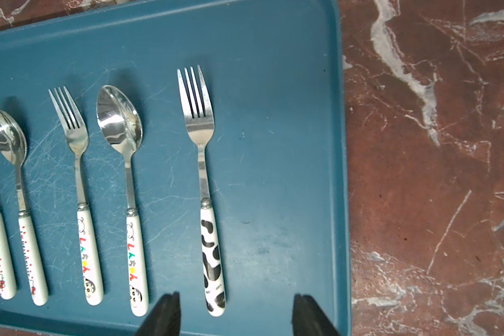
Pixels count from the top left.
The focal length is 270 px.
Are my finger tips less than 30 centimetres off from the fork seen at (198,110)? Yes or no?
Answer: yes
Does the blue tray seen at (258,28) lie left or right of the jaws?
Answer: right
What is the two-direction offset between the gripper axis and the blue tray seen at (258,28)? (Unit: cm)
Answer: right: 1.5 centimetres / up: 7.4 centimetres
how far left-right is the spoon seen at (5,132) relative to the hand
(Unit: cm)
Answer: left: 20.5 centimetres
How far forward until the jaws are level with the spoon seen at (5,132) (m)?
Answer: 0.161 metres
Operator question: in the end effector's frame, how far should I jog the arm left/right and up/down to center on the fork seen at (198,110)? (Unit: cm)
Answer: left: 3.0 centimetres / up: 2.1 centimetres
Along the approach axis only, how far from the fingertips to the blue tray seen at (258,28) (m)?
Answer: 0.153 metres
